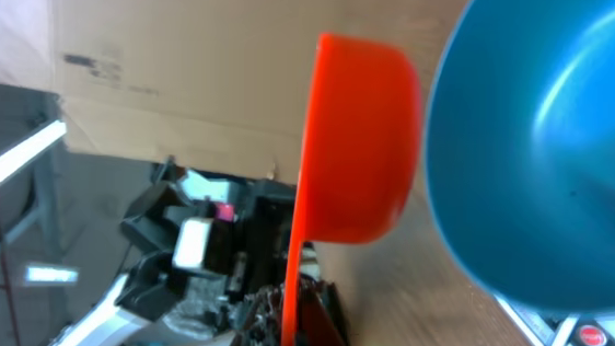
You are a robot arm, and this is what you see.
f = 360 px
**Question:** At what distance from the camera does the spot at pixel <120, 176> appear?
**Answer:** The spot at pixel <120, 176> has a depth from the camera of 333.1 cm.

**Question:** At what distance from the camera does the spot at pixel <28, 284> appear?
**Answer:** The spot at pixel <28, 284> has a depth from the camera of 330.9 cm.

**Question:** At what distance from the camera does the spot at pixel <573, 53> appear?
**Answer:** The spot at pixel <573, 53> has a depth from the camera of 19.7 cm.

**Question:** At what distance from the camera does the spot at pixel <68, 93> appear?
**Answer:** The spot at pixel <68, 93> has a depth from the camera of 83.3 cm.

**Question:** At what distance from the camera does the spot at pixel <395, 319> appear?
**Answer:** The spot at pixel <395, 319> has a depth from the camera of 44.1 cm.

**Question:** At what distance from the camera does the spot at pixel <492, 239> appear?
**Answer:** The spot at pixel <492, 239> has a depth from the camera of 19.3 cm.

